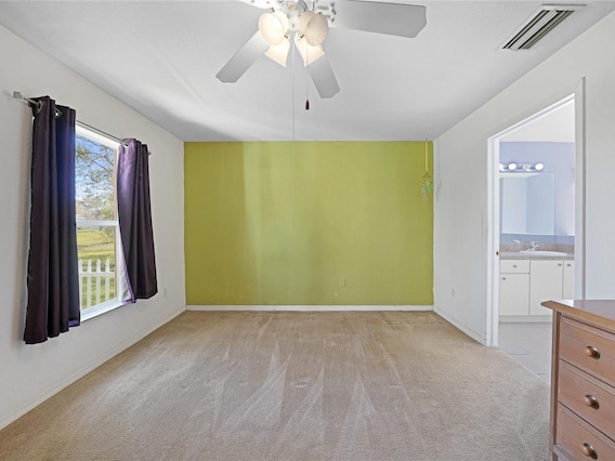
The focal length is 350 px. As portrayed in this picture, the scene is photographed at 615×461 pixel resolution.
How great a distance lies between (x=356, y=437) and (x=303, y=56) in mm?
2339

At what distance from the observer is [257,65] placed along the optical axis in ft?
8.58

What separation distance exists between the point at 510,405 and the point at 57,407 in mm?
3017

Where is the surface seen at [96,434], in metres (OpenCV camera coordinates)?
(-1.22, 1.18, 2.06)

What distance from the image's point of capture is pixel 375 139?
16.0 ft

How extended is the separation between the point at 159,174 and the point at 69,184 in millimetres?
1887

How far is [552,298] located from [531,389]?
2.14 meters

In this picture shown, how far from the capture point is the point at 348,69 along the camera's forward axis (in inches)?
106

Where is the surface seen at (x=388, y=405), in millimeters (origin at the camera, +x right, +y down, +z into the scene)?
(540, 1167, 2351)

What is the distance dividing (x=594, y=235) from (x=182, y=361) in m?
3.24

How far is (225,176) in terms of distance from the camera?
5.08 meters

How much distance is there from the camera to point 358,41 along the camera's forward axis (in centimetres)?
227

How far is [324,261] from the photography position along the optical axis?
5.03 meters

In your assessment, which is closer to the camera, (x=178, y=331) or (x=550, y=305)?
(x=550, y=305)

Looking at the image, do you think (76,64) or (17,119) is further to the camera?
(76,64)

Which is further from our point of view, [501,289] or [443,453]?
[501,289]

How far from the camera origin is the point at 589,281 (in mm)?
2152

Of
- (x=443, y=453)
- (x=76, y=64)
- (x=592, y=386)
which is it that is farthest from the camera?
(x=76, y=64)

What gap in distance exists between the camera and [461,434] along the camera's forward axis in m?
2.03

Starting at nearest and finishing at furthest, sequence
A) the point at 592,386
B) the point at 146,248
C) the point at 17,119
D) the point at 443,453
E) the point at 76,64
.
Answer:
the point at 592,386
the point at 443,453
the point at 17,119
the point at 76,64
the point at 146,248

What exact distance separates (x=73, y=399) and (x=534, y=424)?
301cm

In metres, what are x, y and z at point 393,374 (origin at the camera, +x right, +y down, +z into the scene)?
(0.69, 1.16, 2.84)

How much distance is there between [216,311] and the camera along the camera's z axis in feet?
16.6
